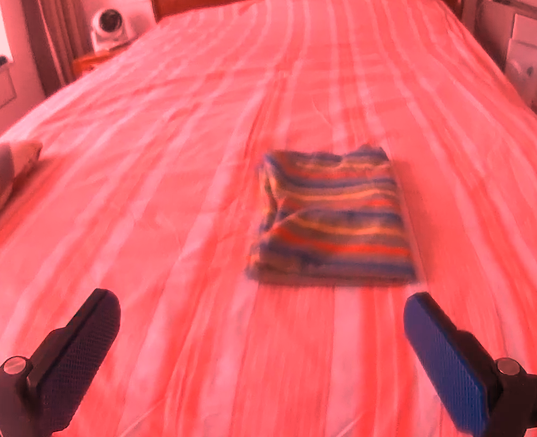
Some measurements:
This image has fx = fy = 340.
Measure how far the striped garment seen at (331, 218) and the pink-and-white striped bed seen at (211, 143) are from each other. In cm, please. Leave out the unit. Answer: 30.3
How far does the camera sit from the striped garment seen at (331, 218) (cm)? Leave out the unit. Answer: 40.3
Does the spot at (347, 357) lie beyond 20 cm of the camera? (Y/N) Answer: Y
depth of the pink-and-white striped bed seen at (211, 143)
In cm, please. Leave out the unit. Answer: 60.2
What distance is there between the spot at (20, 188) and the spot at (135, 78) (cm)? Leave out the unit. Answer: 57.6
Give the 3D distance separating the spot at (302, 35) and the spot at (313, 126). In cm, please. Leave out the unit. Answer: 84.1
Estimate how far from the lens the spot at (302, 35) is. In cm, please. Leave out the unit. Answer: 124.7
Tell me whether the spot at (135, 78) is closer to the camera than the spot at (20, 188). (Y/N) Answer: N
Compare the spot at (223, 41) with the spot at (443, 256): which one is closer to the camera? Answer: spot at (443, 256)
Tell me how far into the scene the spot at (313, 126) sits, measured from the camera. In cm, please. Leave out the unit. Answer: 63.9
